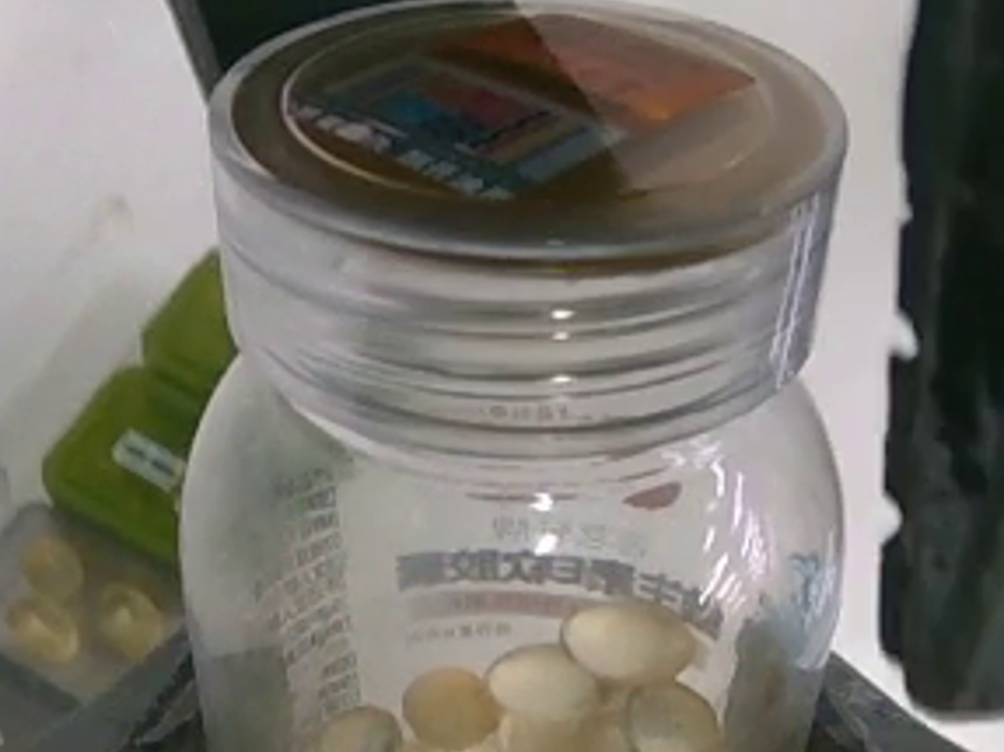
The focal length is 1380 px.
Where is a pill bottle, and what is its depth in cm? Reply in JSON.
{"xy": [512, 512], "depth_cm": 8.4}
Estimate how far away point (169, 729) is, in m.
0.108
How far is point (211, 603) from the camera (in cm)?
9.8
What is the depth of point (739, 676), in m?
0.094
